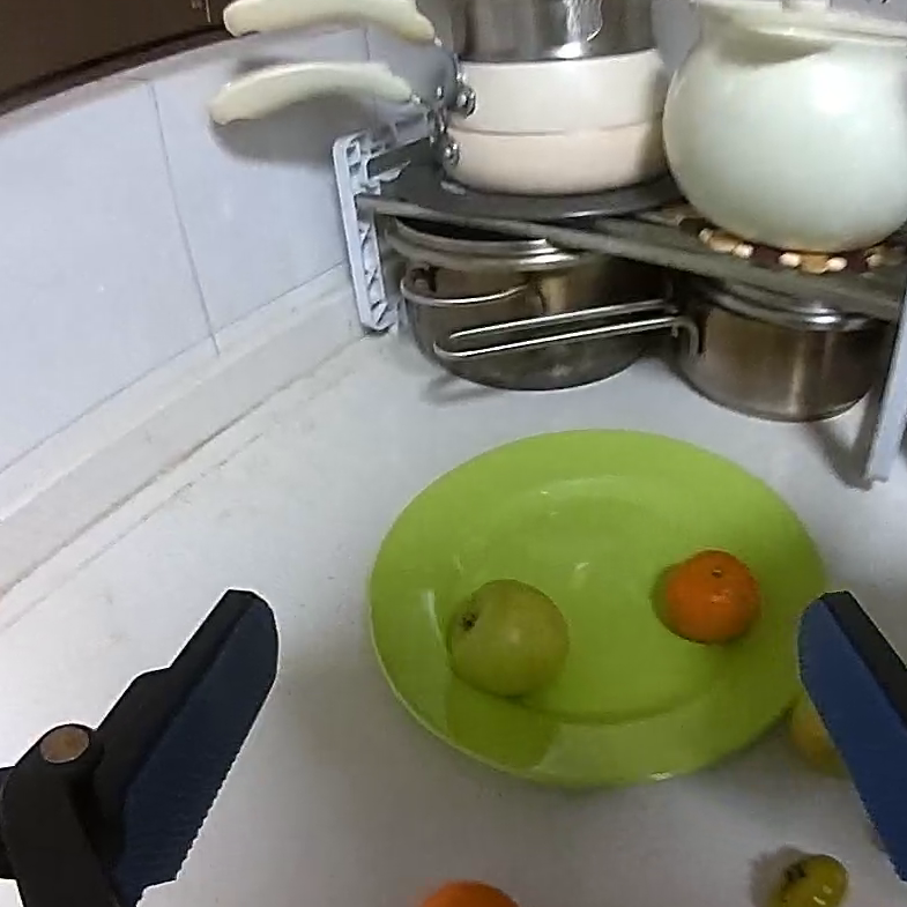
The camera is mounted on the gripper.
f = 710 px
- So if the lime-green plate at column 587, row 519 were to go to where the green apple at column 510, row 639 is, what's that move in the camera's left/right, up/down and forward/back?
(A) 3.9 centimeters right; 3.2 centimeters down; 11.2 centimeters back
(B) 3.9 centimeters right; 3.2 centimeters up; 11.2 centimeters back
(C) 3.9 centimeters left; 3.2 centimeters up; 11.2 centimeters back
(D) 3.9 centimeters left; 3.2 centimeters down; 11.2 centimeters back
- D
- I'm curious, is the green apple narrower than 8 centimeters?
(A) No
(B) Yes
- B
